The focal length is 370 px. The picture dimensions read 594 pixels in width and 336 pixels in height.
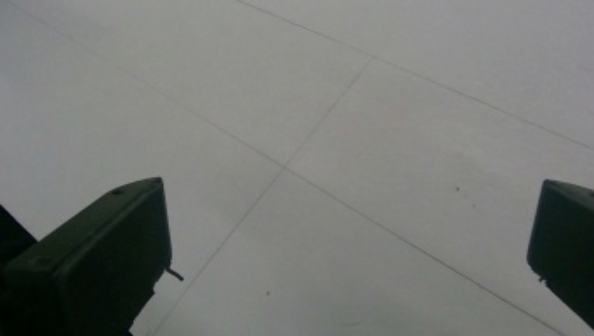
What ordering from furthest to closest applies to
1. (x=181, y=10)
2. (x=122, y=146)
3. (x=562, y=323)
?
1. (x=181, y=10)
2. (x=122, y=146)
3. (x=562, y=323)

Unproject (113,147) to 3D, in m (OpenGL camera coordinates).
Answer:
(-0.112, 0.012, -0.230)

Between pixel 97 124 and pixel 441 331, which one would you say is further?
pixel 97 124

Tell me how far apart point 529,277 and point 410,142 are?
0.086 m

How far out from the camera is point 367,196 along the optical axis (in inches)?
7.43

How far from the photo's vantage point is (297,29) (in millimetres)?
252

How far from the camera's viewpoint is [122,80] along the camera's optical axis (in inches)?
10.08

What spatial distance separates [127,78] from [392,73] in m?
0.178

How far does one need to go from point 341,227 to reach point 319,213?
13 mm

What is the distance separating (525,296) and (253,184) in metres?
0.141

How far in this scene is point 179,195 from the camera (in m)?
0.208

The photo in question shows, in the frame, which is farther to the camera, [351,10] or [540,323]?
[351,10]

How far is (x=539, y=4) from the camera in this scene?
22.8 centimetres

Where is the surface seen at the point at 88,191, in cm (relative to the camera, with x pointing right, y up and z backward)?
(-12.1, -1.4, -21.8)

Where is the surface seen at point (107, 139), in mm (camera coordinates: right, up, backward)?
(-118, 18, -234)

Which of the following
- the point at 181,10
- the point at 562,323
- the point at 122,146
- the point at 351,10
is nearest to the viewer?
the point at 562,323

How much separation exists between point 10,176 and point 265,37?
183 mm

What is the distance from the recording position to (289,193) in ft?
0.647

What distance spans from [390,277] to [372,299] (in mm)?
13

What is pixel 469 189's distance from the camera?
0.594 ft

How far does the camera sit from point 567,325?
0.147 meters

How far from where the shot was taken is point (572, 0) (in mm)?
225

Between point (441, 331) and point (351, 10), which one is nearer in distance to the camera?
point (441, 331)
